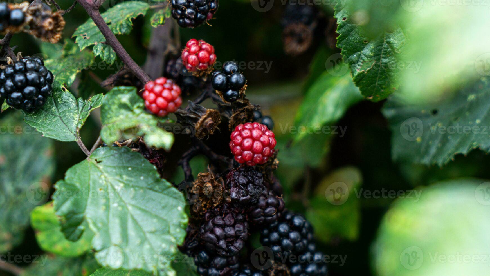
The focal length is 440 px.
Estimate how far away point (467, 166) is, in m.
0.213
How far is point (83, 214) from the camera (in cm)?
13.1
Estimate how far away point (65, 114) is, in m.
0.150
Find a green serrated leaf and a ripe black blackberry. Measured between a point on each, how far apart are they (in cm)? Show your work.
Green serrated leaf: pixel (62, 114), depth ≈ 15.0 cm
Ripe black blackberry: pixel (287, 236), depth ≈ 15.7 cm
Gap in the image plane ≈ 8.9 cm
Depth gap = 15.7 - 15.0 = 0.7 cm
Straight-line distance = √(gap in the image plane² + depth gap²) = √(8.9² + 0.7²) = 8.9 cm
